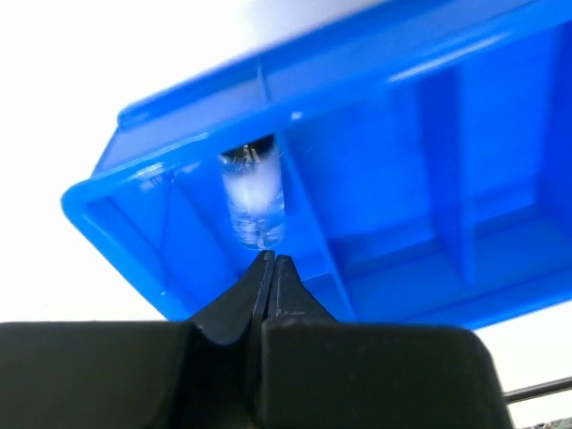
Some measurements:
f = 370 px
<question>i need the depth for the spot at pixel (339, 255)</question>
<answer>11.8 inches.</answer>
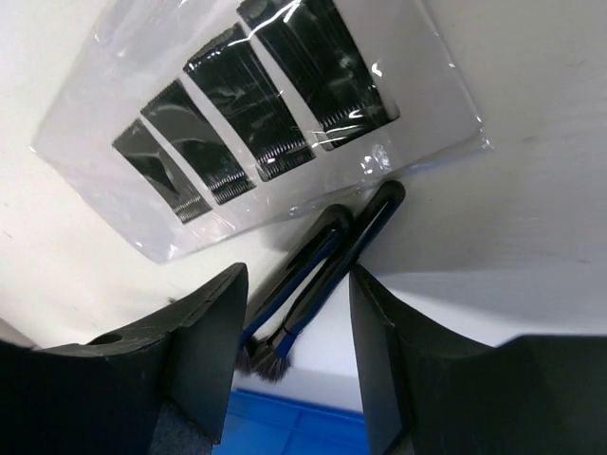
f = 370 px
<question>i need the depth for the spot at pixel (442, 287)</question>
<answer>5.3 inches.</answer>
